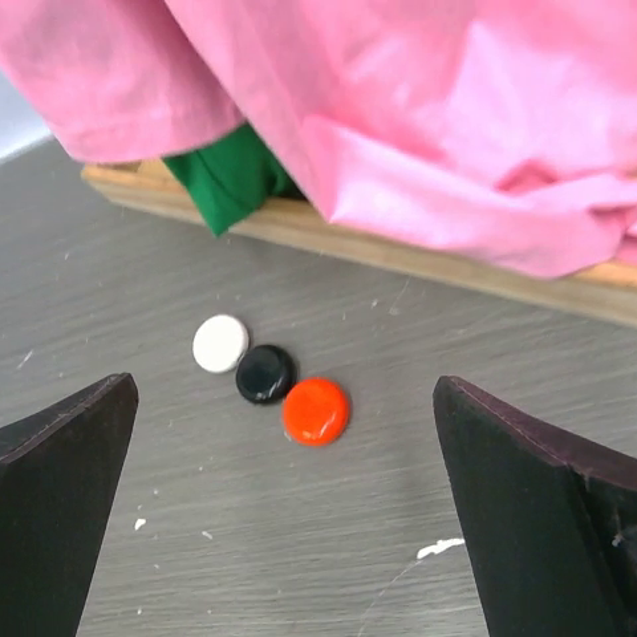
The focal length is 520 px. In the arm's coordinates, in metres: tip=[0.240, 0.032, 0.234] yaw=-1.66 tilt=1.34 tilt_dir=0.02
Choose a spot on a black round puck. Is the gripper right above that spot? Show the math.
Black round puck: pixel (266, 372)
Going straight down, the gripper lands at: (431, 492)
Offset right in the picture ≈ -0.112 m
Offset up in the picture ≈ 0.092 m
Picture right, in the arm's axes = (cos(yaw), sin(yaw)) = (cos(-1.66), sin(-1.66)) = (-0.089, -0.996)
Picture up, in the arm's axes = (-sin(yaw), cos(yaw)) = (0.996, -0.089)
Move = offset right × picture right + offset up × picture up = -0.112 × (-0.089, -0.996) + 0.092 × (0.996, -0.089) = (0.102, 0.103) m
Goal = tip + move = (0.240, 0.032) + (0.102, 0.103) = (0.342, 0.135) m
Distance to move = √(0.102² + 0.103²) = 0.145 m
Lined up (within 0.02 m)? 0.145 ≥ 0.02, so no
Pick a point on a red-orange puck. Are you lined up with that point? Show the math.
Red-orange puck: pixel (316, 408)
Going straight down, the gripper lands at: (431, 492)
Offset right in the picture ≈ -0.072 m
Offset up in the picture ≈ 0.060 m
Picture right, in the arm's axes = (cos(yaw), sin(yaw)) = (cos(-1.66), sin(-1.66)) = (-0.089, -0.996)
Picture up, in the arm's axes = (-sin(yaw), cos(yaw)) = (0.996, -0.089)
Move = offset right × picture right + offset up × picture up = -0.072 × (-0.089, -0.996) + 0.060 × (0.996, -0.089) = (0.066, 0.066) m
Goal = tip + move = (0.240, 0.032) + (0.066, 0.066) = (0.306, 0.098) m
Distance to move = √(0.066² + 0.066²) = 0.093 m
Lined up (within 0.02 m)? 0.093 ≥ 0.02, so no
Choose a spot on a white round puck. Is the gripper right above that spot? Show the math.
White round puck: pixel (222, 339)
Going straight down, the gripper lands at: (431, 492)
Offset right in the picture ≈ -0.154 m
Offset up in the picture ≈ 0.129 m
Picture right, in the arm's axes = (cos(yaw), sin(yaw)) = (cos(-1.66), sin(-1.66)) = (-0.089, -0.996)
Picture up, in the arm's axes = (-sin(yaw), cos(yaw)) = (0.996, -0.089)
Move = offset right × picture right + offset up × picture up = -0.154 × (-0.089, -0.996) + 0.129 × (0.996, -0.089) = (0.142, 0.142) m
Goal = tip + move = (0.240, 0.032) + (0.142, 0.142) = (0.382, 0.174) m
Distance to move = √(0.142² + 0.142²) = 0.201 m
Lined up (within 0.02 m)? 0.201 ≥ 0.02, so no
